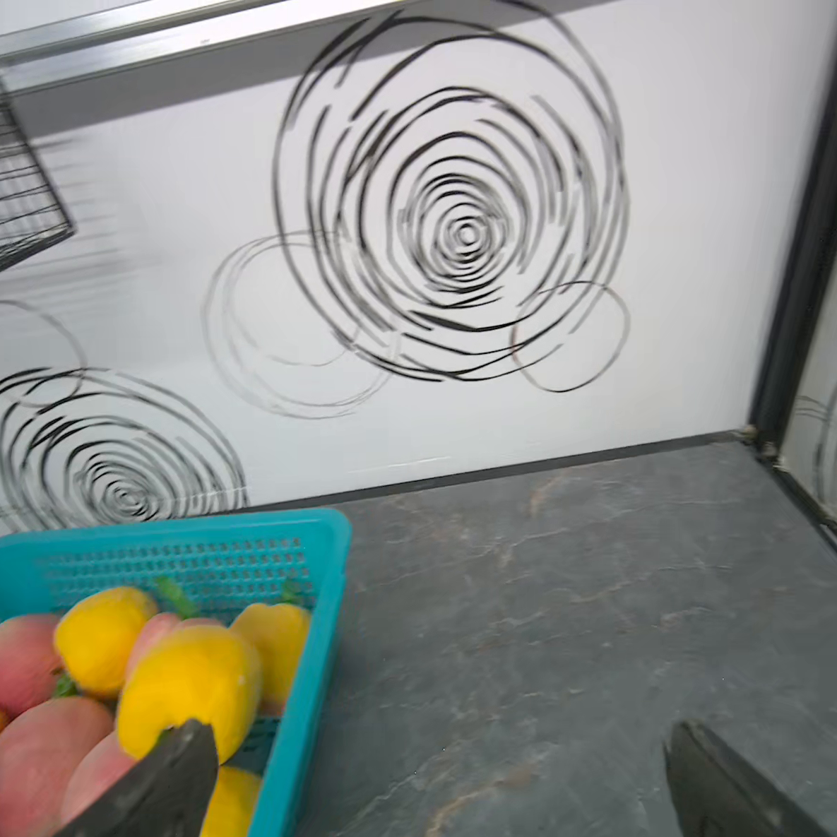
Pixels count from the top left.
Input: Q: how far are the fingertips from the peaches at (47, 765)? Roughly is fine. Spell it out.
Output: three hundred sixty-four millimetres
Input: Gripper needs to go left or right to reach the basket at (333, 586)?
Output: left
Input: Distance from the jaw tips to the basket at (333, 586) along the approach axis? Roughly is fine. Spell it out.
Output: one hundred seventy-eight millimetres
